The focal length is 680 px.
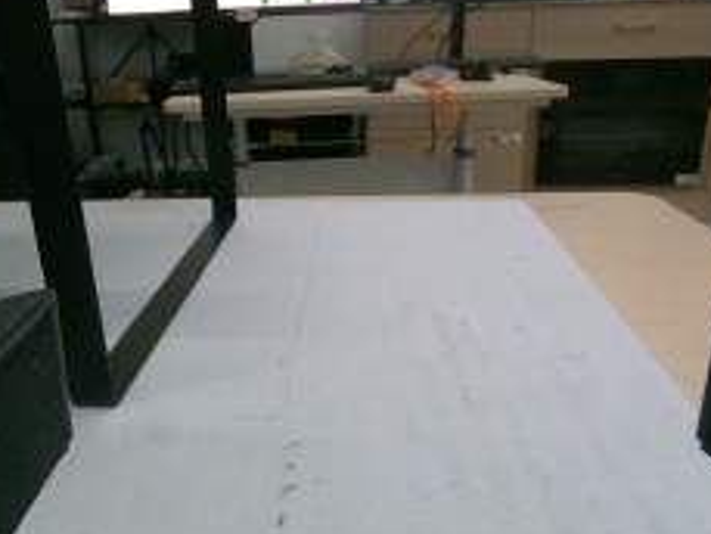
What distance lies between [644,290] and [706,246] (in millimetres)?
89

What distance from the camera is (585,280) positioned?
0.299m

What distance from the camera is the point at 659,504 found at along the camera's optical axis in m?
0.164

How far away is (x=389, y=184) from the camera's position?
5.787 ft

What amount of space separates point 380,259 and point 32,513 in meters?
0.202

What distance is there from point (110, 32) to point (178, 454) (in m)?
3.371

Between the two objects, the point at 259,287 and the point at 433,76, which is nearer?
the point at 259,287

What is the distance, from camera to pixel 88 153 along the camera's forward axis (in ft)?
10.499

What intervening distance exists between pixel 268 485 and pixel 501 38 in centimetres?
246.7

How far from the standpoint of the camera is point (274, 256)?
1.108 feet

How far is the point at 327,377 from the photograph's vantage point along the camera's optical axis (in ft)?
0.727

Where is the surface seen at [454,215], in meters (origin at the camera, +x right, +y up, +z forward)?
(0.057, 0.030, 0.399)

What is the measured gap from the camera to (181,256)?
34.0cm

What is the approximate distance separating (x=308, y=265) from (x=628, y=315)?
148 millimetres

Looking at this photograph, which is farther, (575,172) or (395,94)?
(575,172)

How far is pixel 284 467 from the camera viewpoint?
177mm

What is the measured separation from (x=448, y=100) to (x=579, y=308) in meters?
1.081

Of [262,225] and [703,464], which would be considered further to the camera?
[262,225]

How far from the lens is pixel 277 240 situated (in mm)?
359

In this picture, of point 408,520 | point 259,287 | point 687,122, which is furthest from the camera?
point 687,122

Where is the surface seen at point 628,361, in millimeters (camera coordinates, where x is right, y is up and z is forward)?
(91, -32, 230)

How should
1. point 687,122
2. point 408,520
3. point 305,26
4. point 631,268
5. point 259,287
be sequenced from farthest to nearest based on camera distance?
point 687,122
point 305,26
point 631,268
point 259,287
point 408,520

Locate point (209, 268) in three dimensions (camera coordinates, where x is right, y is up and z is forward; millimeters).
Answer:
(-70, -1, 320)
